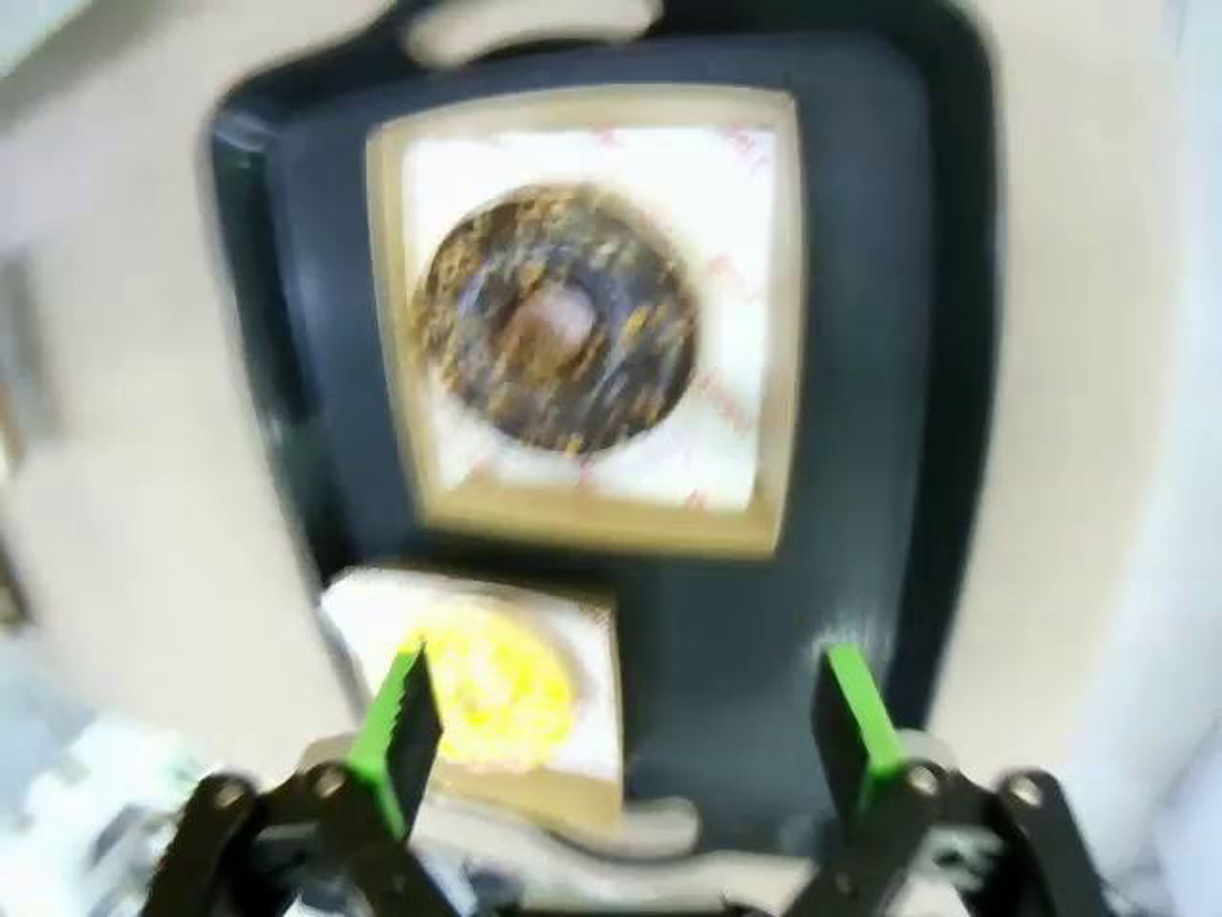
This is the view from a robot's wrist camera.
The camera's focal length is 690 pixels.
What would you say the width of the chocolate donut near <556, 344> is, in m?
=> It's about 0.092m across.
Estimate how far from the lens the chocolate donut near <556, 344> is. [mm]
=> Roughly 217mm.
